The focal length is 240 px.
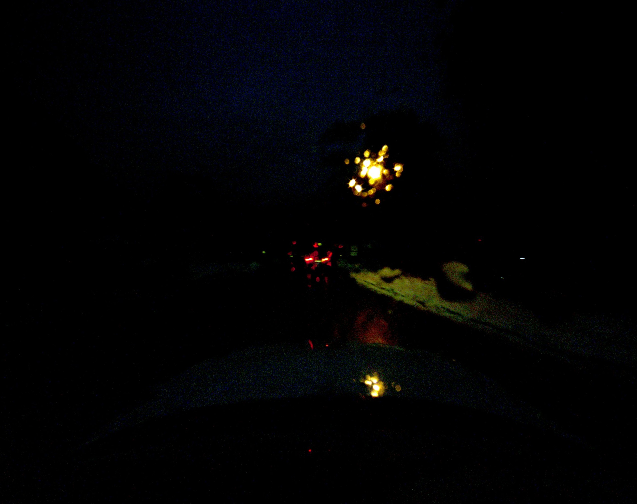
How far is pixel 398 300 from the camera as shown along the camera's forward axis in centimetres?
761

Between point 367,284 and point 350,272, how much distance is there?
6.10 meters

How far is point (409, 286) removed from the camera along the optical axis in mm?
9149

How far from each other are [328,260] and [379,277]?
600 cm

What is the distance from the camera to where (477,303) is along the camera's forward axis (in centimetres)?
620

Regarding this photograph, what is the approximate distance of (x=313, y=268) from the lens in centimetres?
1813

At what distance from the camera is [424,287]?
885 centimetres

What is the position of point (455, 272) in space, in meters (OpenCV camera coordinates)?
(5.18, 0.83, 9.32)

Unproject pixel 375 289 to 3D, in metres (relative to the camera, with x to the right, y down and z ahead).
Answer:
(2.08, 1.53, 9.41)

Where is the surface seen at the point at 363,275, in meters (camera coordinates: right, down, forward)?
(2.46, 1.53, 14.55)

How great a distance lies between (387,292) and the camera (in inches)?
345

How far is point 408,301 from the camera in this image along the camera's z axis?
7.22 meters

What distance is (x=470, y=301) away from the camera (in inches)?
257

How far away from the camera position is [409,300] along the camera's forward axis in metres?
7.26
